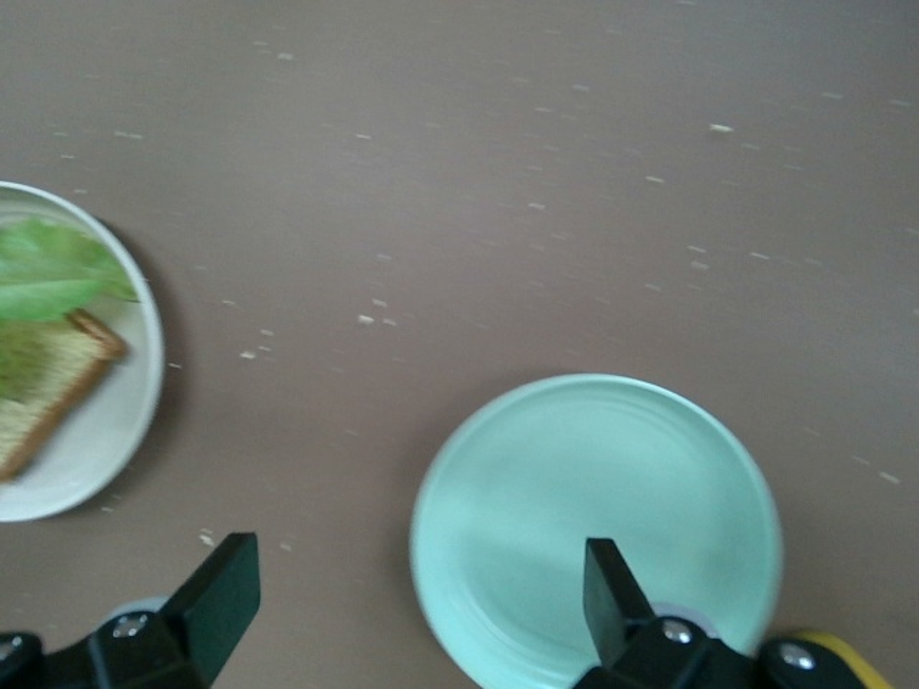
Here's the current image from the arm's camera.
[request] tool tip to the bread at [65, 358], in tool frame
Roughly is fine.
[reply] left: 0.22m, up: 0.03m, forward: 0.16m
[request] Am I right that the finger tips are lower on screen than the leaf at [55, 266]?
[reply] yep
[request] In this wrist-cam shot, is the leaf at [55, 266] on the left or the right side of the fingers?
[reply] left
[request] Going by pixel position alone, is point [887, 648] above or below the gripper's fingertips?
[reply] below
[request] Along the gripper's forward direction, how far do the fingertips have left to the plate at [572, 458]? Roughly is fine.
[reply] 0.16m
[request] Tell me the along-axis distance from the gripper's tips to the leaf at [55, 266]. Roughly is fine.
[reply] 0.17m
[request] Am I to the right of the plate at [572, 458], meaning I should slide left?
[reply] nope
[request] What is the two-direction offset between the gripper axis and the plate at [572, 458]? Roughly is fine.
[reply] right: 0.08m, down: 0.02m
